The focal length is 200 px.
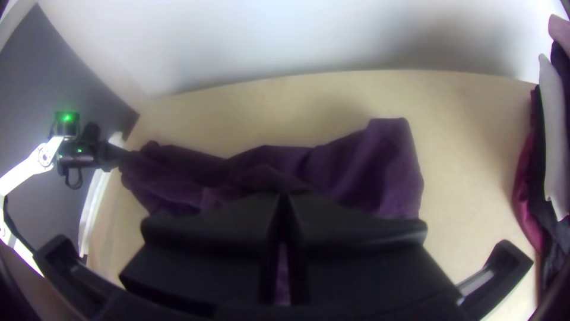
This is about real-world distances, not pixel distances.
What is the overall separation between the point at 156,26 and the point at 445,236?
75.1cm

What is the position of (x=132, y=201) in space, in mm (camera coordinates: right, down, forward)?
(-363, 155, 365)

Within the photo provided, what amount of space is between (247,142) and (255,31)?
273 millimetres

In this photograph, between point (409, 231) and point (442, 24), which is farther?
point (442, 24)

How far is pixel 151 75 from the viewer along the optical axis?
0.69 m

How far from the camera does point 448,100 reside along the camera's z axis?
0.20m

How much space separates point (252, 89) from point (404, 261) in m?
0.37

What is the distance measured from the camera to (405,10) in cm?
26.9

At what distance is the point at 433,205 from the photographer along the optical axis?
154 mm

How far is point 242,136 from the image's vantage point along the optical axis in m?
0.32

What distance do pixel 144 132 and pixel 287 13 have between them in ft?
1.72

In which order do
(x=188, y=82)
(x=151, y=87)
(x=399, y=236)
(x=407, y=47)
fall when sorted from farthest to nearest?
(x=151, y=87), (x=188, y=82), (x=407, y=47), (x=399, y=236)

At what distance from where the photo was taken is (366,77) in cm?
27.8

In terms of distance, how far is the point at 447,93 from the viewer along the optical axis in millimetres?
205

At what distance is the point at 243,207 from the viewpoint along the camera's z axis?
63mm

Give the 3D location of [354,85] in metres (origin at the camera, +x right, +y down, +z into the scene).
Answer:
(0.101, -0.074, 0.279)

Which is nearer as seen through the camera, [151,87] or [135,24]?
[135,24]

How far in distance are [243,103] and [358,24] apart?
26.9 cm

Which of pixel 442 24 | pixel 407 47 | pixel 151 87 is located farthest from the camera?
pixel 151 87

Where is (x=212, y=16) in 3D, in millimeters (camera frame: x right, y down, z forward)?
(-170, -281, 397)

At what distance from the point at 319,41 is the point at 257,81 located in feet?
0.52

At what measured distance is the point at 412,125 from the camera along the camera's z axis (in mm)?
209
